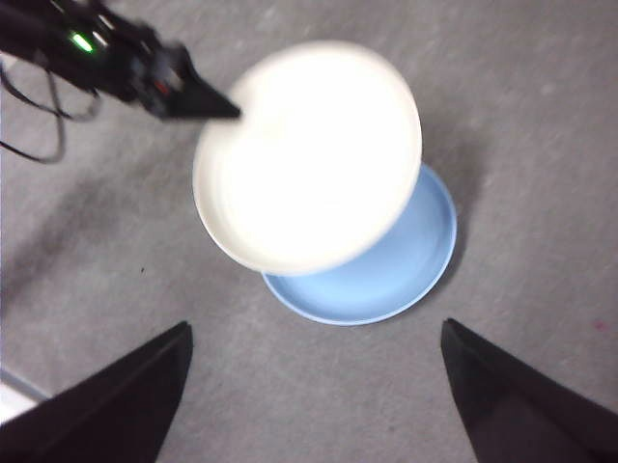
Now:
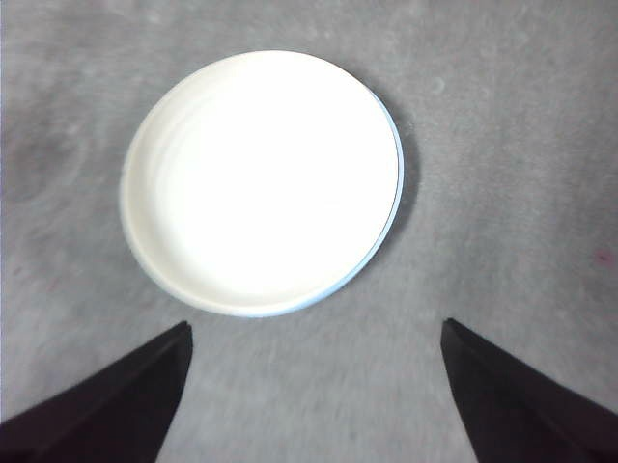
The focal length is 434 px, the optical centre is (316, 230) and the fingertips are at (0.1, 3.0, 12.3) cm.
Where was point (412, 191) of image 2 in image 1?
[458, 256]
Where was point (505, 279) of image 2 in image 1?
[522, 330]
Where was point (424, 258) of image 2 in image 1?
[461, 306]
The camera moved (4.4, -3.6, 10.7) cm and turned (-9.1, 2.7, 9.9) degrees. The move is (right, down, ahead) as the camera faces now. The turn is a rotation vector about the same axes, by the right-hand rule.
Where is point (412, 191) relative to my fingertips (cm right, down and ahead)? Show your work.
Same point in image 1: (458, 256)
Lens distortion: small
Without the rotation = (458, 256) rotated by (9.1, -2.7, -9.9) degrees = (433, 164)
Shift in y = 164 − 191 = -27 px
Pixels from centre = 164 − 230 = -66 px
Depth = (focal length × move down − pixels from centre × move ahead) / shift = (434 × (-3.6) − (-66) × 10.7) / (-27) = (-1562.4 − (-706.2)) / (-27) = -856.2 / (-27) = 31.7 cm
Right of the camera = (x − centre x) × depth / focal length = (412 − 316) × 31.7 / 434 = 7.0 cm
Down from the camera = (y − centre y) × depth / focal length = (191 − 230) × 31.7 / 434 = -2.8 cm
From the fingertips = (right, down, depth) − fingertips = (7.0, -2.8, 31.7) − (0.1, 3.0, 12.3) = (6.9, -5.8, 19.4) cm
Between the fingers? no
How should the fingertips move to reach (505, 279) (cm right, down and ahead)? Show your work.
Same point in image 1: (522, 330)
Lens distortion: small
Without the rotation = (522, 330) rotated by (9.1, -2.7, -9.9) degrees = (502, 225)
Shift in y = 225 − 279 = -54 px
Pixels from centre = 225 − 230 = -5 px
Depth = (focal length × move down − pixels from centre × move ahead) / shift = (434 × (-3.6) − (-5) × 10.7) / (-54) = (-1562.4 − (-53.5)) / (-54) = -1508.9 / (-54) = 27.9 cm
Right of the camera = (x − centre x) × depth / focal length = (505 − 316) × 27.9 / 434 = 12.1 cm
Down from the camera = (y − centre y) × depth / focal length = (279 − 230) × 27.9 / 434 = 3.1 cm
From the fingertips = (right, down, depth) − fingertips = (12.1, 3.1, 27.9) − (0.1, 3.0, 12.3) = (12.0, 0.1, 15.6) cm
Between the fingers? no
